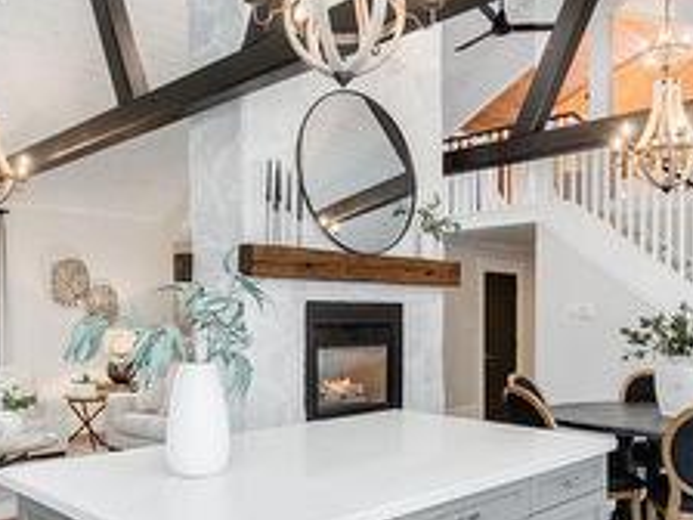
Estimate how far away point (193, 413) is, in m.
2.135
